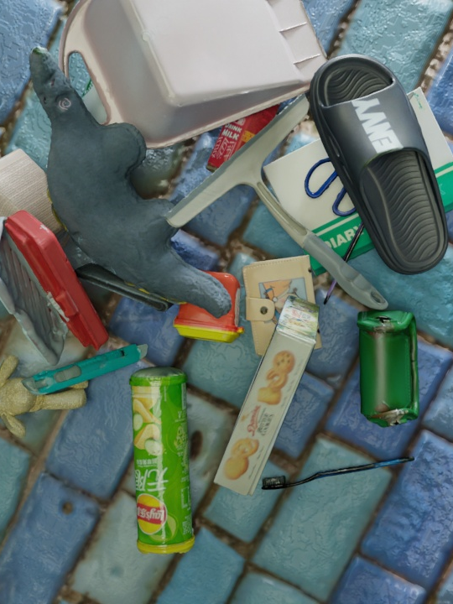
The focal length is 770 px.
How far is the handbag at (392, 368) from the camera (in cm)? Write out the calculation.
Edge pixels: (386, 310), (390, 426)
Real size across the view ≈ 13.1 cm
Size in the image = √((390 − 386)² + (426 − 310)²) = 116 px
Distance = focal length × real size / size in the image = 770 × 13.1 / 116 = 87.0 cm
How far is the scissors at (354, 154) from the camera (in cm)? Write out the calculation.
Edge pixels: (316, 80), (377, 221)
Real size across the view ≈ 18.3 cm
Size in the image = √((377 − 316)² + (221 − 80)²) = 154 px
Distance = focal length × real size / size in the image = 770 × 18.3 / 154 = 91.5 cm
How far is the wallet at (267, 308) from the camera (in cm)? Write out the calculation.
Edge pixels: (261, 261), (261, 356)
Real size across the view ≈ 11.7 cm
Size in the image = 356 − 261 = 95 px
Distance = focal length × real size / size in the image = 770 × 11.7 / 95 = 94.8 cm
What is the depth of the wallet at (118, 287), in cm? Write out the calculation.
Edge pixels: (78, 267), (172, 305)
Real size across the view ≈ 12.2 cm
Size in the image = √((172 − 78)² + (305 − 267)²) = 101 px
Distance = focal length × real size / size in the image = 770 × 12.2 / 101 = 93.0 cm
